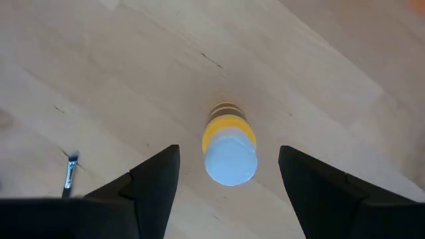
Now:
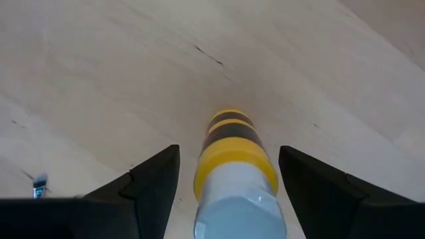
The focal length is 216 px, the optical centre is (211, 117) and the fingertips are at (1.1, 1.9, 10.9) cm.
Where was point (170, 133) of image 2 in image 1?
[180, 120]
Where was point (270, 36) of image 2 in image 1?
[257, 46]
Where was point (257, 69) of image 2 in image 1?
[247, 71]
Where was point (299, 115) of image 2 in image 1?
[278, 106]
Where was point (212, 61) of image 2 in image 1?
[214, 65]
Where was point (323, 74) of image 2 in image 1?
[295, 75]
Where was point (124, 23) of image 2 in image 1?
[147, 34]
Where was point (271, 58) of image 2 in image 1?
[257, 62]
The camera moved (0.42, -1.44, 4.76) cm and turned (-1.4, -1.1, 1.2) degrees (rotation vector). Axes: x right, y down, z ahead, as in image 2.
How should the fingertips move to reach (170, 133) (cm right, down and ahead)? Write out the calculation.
Match in image 1: (180, 120)
Lens distortion: small
With the camera's turn undone = (180, 120) rotated by (1.4, 1.1, -1.2) degrees = (184, 115)
Shift in y = 115 − 133 = -18 px
Pixels from centre = 115 − 117 = -2 px
Depth = (focal length × move down − pixels from centre × move ahead) / shift = (216 × (-1.44) − (-2) × 4.76) / (-18) = (-311.04 − (-9.52)) / (-18) = -301.52 / (-18) = 16.8 cm
Right of the camera = (x − centre x) × depth / focal length = (170 − 211) × 16.8 / 216 = -3.2 cm
Down from the camera = (y − centre y) × depth / focal length = (133 − 117) × 16.8 / 216 = 1.2 cm
Offset = (right, down, depth) − fingertips = (-3.2, 1.2, 16.8) − (1.1, 1.9, 10.9) = (-4.3, -0.7, 5.9) cm
Is that point where the fingertips would close? no
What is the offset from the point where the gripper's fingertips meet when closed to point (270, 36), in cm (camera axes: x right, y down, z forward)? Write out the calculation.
Match in image 1: (257, 46)
Lens distortion: small
With the camera's turn undone = (257, 46) rotated by (1.4, 1.1, -1.2) degrees = (260, 39)
Shift in x = 260 − 270 = -10 px
Pixels from centre = 260 − 211 = 49 px
Depth = (focal length × move right − pixels from centre × move ahead) / shift = (216 × 0.42 − 49 × 4.76) / (-10) = (90.72 − 233.24) / (-10) = -142.52 / (-10) = 14.3 cm
Right of the camera = (x − centre x) × depth / focal length = (270 − 211) × 14.3 / 216 = 3.9 cm
Down from the camera = (y − centre y) × depth / focal length = (36 − 117) × 14.3 / 216 = -5.4 cm
Offset = (right, down, depth) − fingertips = (3.9, -5.4, 14.3) − (1.1, 1.9, 10.9) = (2.8, -7.3, 3.4) cm
Is that point where the fingertips would close? no
